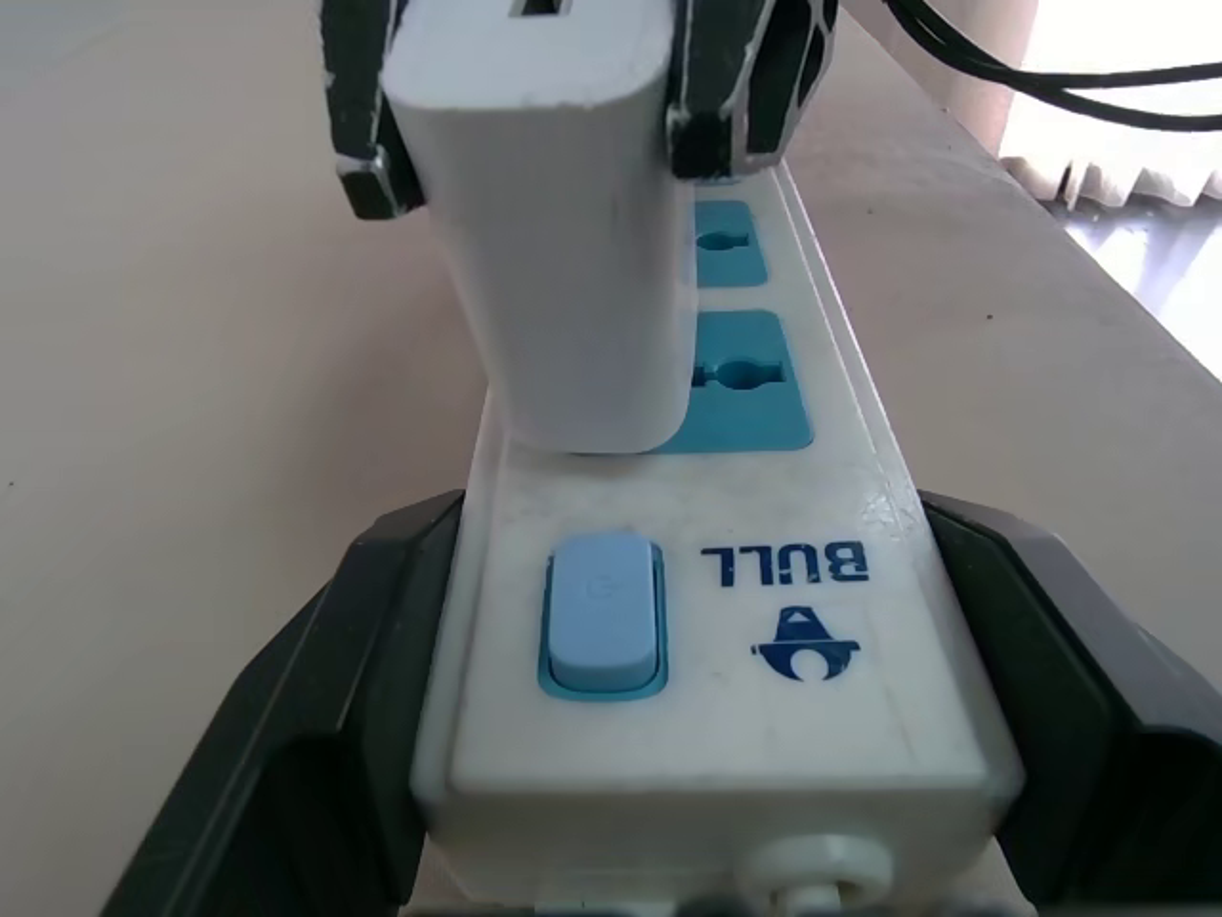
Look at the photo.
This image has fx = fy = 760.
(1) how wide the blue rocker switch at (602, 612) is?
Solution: approximately 12 mm
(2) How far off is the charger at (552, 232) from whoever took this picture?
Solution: approximately 63 mm
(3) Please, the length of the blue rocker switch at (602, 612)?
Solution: approximately 17 mm
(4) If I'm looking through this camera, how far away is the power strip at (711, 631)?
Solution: approximately 78 mm
